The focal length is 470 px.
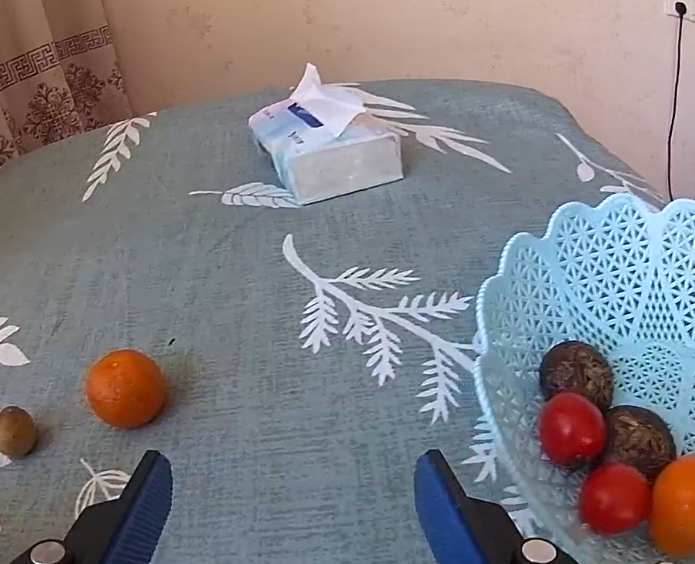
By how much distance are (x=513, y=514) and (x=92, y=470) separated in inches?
7.48

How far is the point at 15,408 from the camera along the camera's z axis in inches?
7.69

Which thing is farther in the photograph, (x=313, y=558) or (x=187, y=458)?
(x=187, y=458)

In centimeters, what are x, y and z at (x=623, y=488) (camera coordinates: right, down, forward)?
(9.8, 6.7, 13.3)

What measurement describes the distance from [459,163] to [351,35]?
2.635ft

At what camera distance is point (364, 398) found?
214 mm

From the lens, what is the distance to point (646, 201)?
0.331 m

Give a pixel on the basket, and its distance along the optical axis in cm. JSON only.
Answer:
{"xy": [679, 268], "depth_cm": 22.0}

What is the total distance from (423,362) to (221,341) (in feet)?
0.360

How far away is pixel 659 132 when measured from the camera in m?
1.142

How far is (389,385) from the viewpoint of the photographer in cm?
21.9

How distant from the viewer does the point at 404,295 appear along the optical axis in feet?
0.882

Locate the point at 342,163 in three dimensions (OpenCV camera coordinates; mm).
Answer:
(-3, -89, 350)

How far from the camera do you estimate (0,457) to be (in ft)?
0.630

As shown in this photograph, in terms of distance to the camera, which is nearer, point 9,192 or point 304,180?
point 304,180

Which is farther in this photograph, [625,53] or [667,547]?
[625,53]

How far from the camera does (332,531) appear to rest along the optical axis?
0.164 m

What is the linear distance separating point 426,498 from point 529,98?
508 mm
